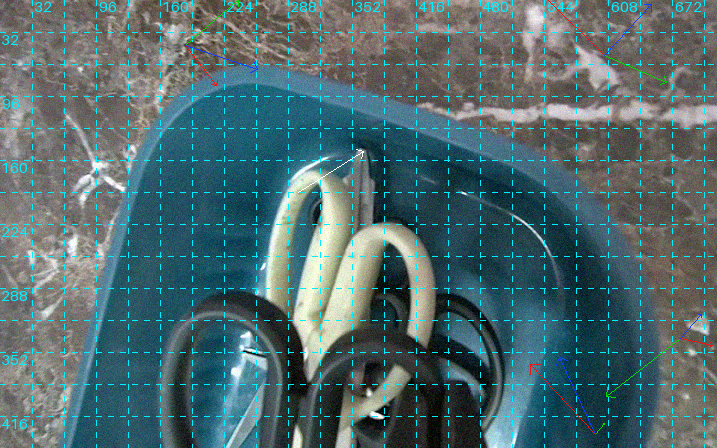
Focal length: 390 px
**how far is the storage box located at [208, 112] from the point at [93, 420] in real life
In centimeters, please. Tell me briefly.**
About 11.5 cm, straight-line.

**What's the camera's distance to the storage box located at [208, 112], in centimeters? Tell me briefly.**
That's 13.4 cm.

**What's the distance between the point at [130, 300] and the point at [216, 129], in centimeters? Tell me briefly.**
Somewhere around 6.5 cm.

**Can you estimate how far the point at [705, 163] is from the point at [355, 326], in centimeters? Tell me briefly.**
The distance is about 13.2 cm.

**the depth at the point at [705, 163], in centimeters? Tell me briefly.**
It's about 11.6 cm away.

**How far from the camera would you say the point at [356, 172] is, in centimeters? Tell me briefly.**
That's 15.4 cm.

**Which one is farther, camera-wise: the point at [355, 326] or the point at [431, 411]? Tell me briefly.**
The point at [355, 326] is more distant.

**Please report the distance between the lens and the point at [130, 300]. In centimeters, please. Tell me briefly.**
It's roughly 15.6 cm from the lens.

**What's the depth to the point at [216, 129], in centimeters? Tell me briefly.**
Close to 14.3 cm.

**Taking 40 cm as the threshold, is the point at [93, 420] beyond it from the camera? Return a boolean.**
false

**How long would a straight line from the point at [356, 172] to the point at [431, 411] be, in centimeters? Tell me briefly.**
It's about 8.9 cm.

